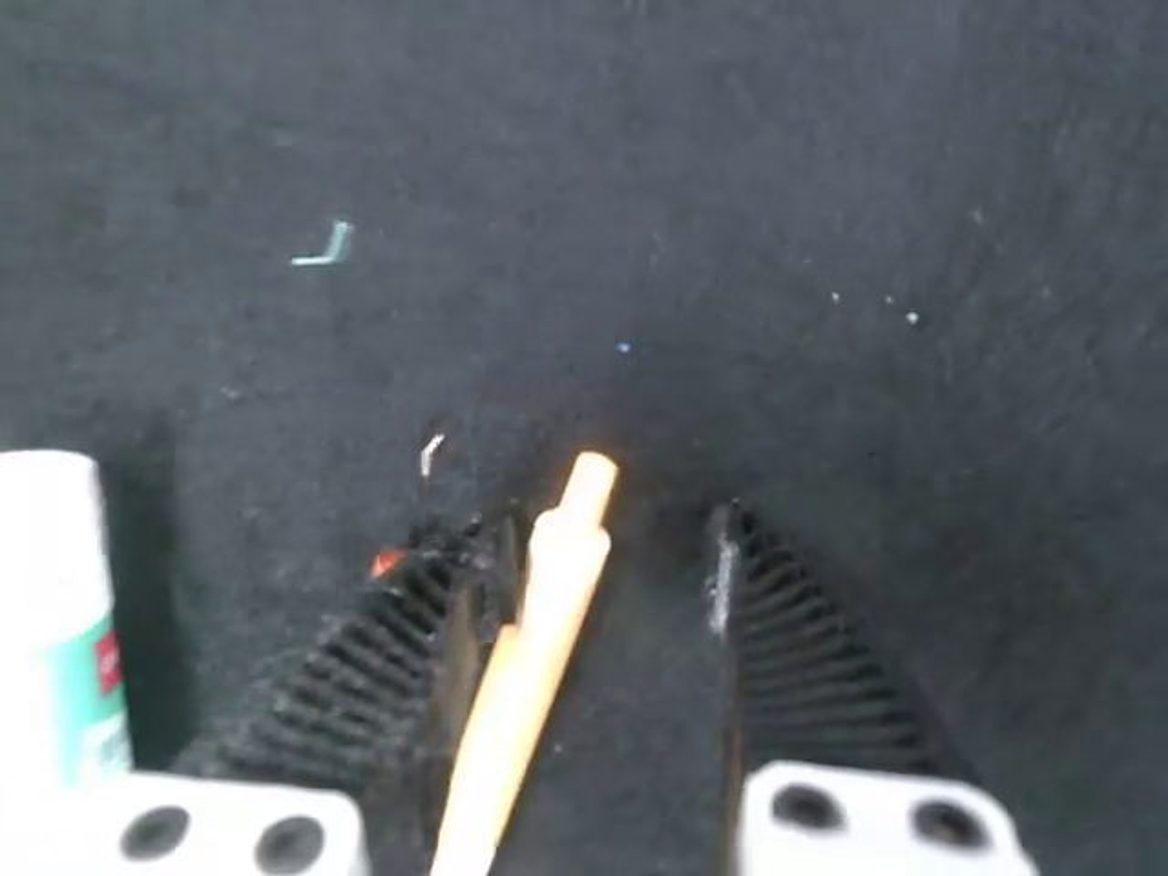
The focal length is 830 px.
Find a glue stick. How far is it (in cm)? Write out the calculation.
Position in the image: (62, 716)
Opposite edges: (65, 453), (65, 787)
Size in the image = 787 - 453 = 334 px
Actual size ≈ 4.9 cm
Depth = focal length * actual size / size in the image = 830 * 4.9 / 334 = 12.2 cm
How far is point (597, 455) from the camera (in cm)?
11.9
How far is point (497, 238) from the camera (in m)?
0.110
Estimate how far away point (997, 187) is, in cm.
10.8
